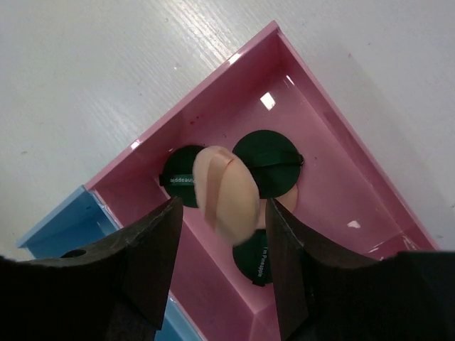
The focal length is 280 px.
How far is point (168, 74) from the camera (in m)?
0.23
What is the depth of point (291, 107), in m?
0.21
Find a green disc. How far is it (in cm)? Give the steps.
Position in the image: (274, 161)
Endpoints: (254, 131), (289, 189)
Size in pixels = √((289 − 254)² + (189 − 131)²) = 68 px
Physical size ≈ 5.0 cm
Depth = focal length × physical size / size in pixels = 280 × 5.0 / 68 = 20.6 cm
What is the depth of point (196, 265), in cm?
22.1
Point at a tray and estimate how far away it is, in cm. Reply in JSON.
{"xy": [264, 89], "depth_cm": 21.3}
